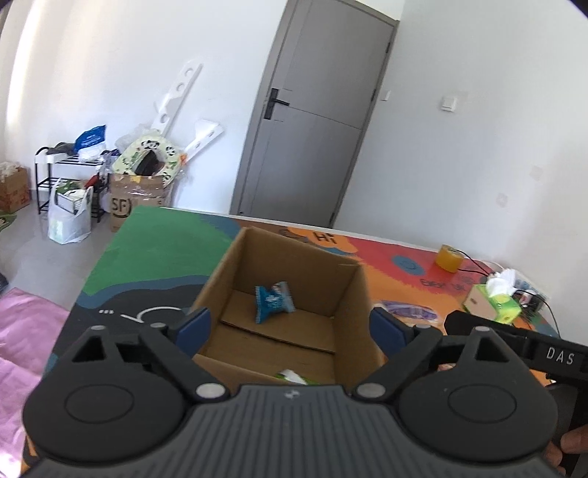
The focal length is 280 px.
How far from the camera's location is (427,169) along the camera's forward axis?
1.32 metres

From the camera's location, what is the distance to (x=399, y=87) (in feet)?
5.17

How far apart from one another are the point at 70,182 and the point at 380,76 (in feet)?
7.79

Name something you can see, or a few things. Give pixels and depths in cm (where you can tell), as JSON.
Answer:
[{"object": "open cardboard box", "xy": [353, 294], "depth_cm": 32.4}, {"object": "green-and-white wrapper", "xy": [292, 377]}, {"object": "blue snack packet", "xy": [273, 302], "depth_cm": 32.7}]

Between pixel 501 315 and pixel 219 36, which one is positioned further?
pixel 219 36

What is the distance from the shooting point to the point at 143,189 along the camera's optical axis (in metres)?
1.48

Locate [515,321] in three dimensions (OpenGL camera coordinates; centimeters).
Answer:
(59.4, -20.0, -52.6)

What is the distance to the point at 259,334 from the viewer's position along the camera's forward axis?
0.31 meters

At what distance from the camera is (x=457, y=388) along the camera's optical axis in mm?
54

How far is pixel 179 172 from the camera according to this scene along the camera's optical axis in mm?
1554

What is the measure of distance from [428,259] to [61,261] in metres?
1.83

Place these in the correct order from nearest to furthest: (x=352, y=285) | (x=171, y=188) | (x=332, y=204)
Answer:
(x=352, y=285)
(x=171, y=188)
(x=332, y=204)

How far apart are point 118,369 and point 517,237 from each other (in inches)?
46.10

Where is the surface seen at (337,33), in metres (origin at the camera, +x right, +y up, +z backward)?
(0.333, 1.554, -1.541)

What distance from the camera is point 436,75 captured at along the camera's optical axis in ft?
3.99

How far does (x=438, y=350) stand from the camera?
0.08 metres

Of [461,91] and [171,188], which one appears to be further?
[171,188]

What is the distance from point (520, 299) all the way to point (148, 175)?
6.416 ft
